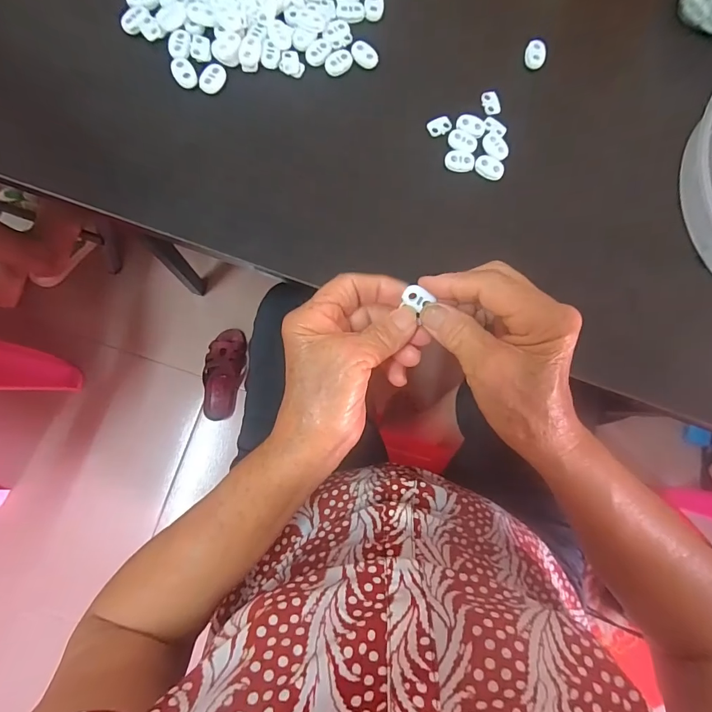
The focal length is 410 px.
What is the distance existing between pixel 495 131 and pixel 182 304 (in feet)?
3.059

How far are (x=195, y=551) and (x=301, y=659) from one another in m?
0.096

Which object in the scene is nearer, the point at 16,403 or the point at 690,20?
the point at 690,20

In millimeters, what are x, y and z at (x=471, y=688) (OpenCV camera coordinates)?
(55, 157, 192)

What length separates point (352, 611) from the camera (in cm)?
23.1

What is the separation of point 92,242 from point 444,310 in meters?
1.030

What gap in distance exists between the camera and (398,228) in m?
0.327

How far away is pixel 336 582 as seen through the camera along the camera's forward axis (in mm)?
249

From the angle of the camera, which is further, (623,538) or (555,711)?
(623,538)

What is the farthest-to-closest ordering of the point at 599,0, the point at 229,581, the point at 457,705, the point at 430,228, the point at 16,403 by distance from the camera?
the point at 16,403 → the point at 599,0 → the point at 430,228 → the point at 229,581 → the point at 457,705

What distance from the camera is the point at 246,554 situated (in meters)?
0.263

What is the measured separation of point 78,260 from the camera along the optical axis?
98.4cm

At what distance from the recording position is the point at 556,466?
230 millimetres

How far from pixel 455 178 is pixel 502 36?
0.472ft

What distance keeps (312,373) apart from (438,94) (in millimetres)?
248

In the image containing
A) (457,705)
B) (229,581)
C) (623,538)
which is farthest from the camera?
(229,581)

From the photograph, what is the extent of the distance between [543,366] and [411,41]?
0.286m

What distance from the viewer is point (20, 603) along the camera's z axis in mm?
1022

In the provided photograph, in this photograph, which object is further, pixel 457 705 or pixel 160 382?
pixel 160 382

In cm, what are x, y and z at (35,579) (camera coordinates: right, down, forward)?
(-81.7, 56.9, 102.7)

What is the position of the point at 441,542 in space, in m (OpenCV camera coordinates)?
(0.063, 0.138, 0.301)

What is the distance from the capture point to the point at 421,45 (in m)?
0.325

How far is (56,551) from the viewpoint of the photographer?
102.0 cm
